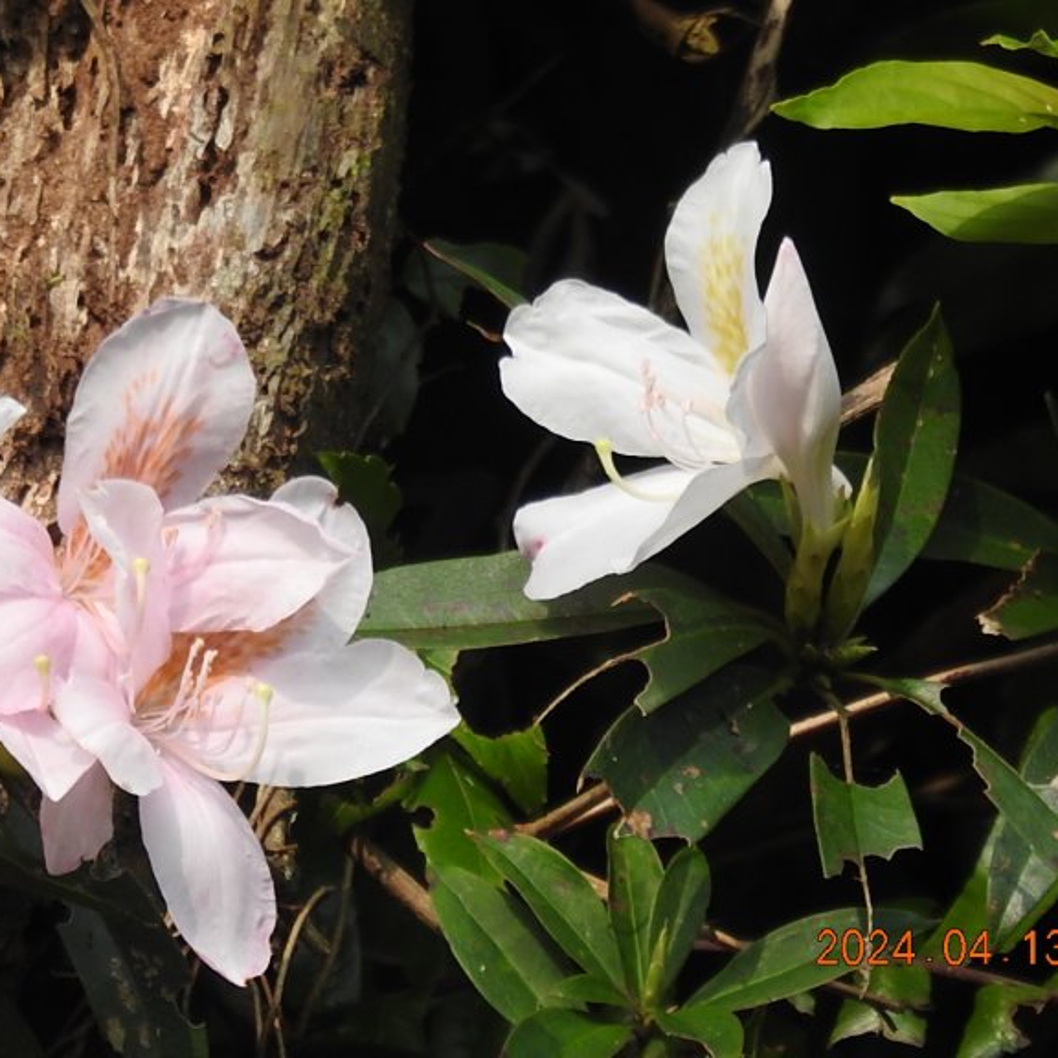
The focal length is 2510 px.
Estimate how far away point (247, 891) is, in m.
0.429
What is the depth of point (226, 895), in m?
0.427
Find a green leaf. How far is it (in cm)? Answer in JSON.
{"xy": [937, 98], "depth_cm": 49.5}
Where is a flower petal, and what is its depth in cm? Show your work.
Position in the image: (792, 390)
Edge pixels: (777, 247), (816, 526)
Span in pixels = √((816 - 777)² + (526 - 247)²) = 282 px
Real span ≈ 5.1 cm
Distance from the camera = focal length × real span / span in pixels = 2510 × 5.1 / 282 = 45.4 cm
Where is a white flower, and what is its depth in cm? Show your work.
Position in the image: (678, 388)
Edge pixels: (550, 596), (768, 166)
Span in pixels = √((768 - 550)² + (596 - 166)²) = 482 px
Real span ≈ 9.2 cm
Distance from the camera = focal length × real span / span in pixels = 2510 × 9.2 / 482 = 47.9 cm
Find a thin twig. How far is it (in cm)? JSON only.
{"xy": [816, 724], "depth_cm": 50.5}
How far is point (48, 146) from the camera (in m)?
0.544
